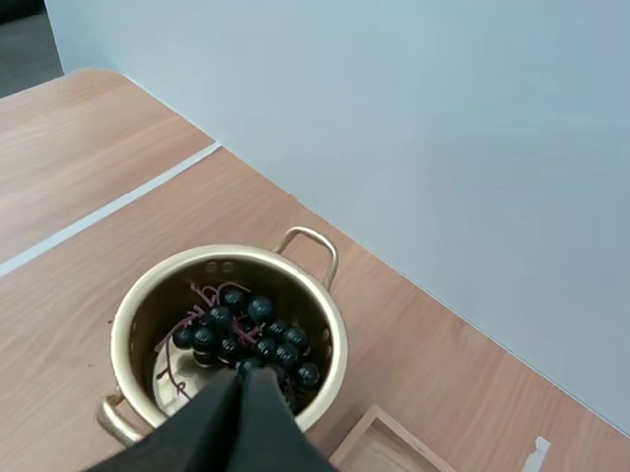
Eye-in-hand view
Measure how far the spot at pixel (617, 111) and the grapes at pixel (254, 325) are from each other.
Answer:
0.287 m
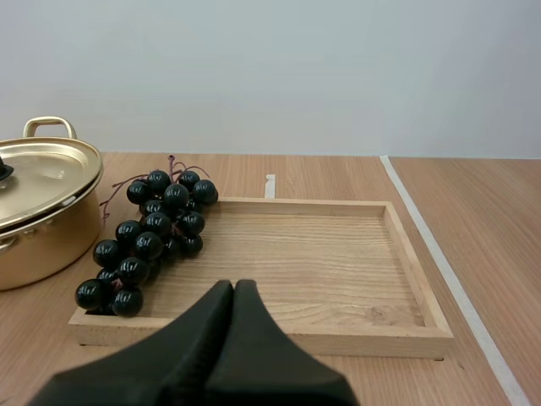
Measure how far the spot at pixel (63, 194) and the grapes at pixel (153, 238) are from each other.
Answer:
0.088 m
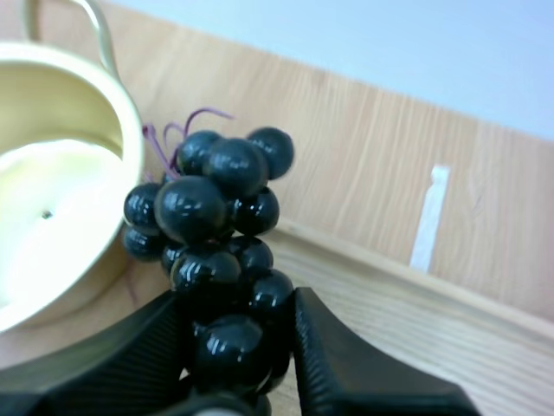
Measure how far the grapes at pixel (215, 260) and the spot at pixel (525, 135) are from each other.
Answer:
0.273 m
